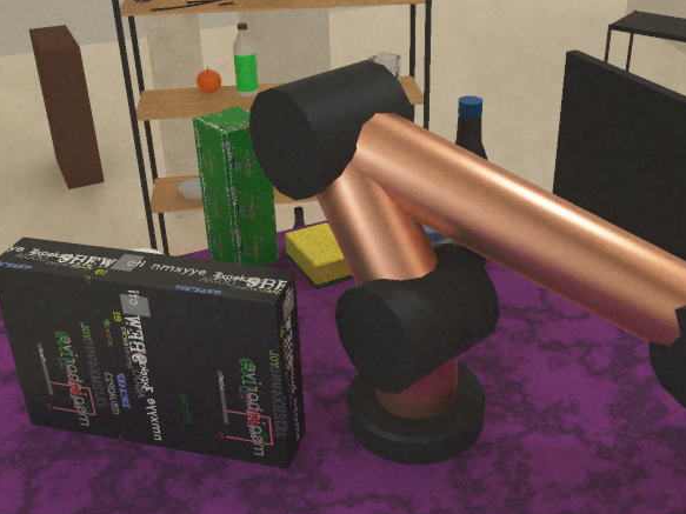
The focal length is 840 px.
Question: Which has the larger distance to the camera, the surface at 470,229 or the box at 234,191?
Answer: The box at 234,191.

Question: Which has the larger distance to the camera, the surface at 51,453 or the sponge at 318,255?
Answer: The sponge at 318,255.

Question: Which has the larger distance to the camera, the surface at 403,231 or the surface at 208,177?
Answer: The surface at 208,177.

